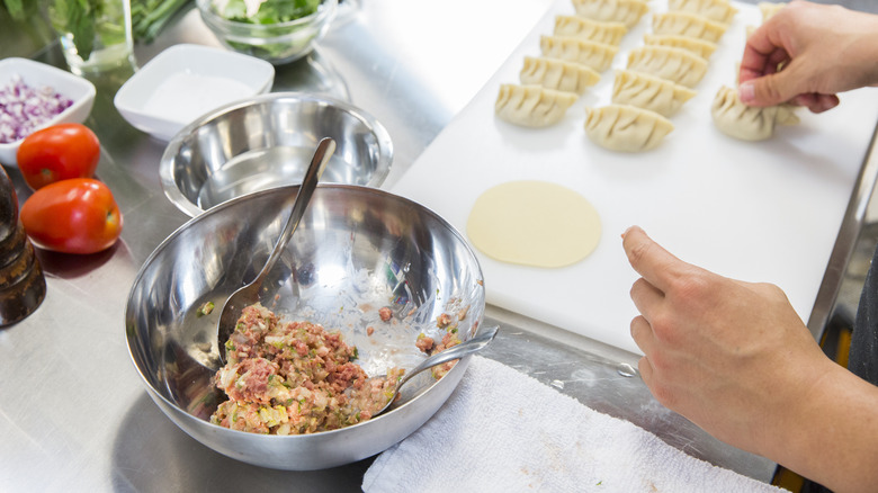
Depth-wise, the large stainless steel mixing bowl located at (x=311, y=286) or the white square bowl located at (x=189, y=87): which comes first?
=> The large stainless steel mixing bowl.
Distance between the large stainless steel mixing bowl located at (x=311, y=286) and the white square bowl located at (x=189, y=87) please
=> ~26.0 cm.
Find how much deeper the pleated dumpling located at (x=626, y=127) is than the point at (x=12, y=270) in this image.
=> ~16.1 cm.
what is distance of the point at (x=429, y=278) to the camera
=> ~67.7 cm.
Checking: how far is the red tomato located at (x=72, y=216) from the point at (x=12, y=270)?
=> ~5.5 cm.
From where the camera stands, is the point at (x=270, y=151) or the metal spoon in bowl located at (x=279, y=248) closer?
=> The metal spoon in bowl located at (x=279, y=248).
